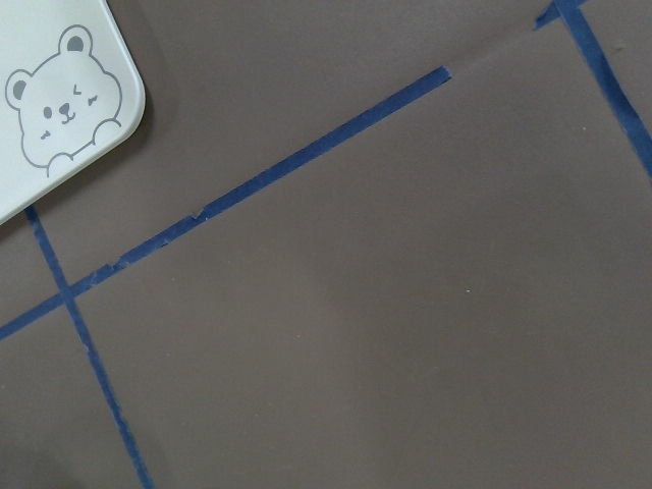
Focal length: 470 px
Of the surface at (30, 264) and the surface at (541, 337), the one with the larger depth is the surface at (30, 264).
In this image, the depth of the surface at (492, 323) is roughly 28.4cm.
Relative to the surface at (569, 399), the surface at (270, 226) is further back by 4.7cm.
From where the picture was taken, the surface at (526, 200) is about 27.6cm away.
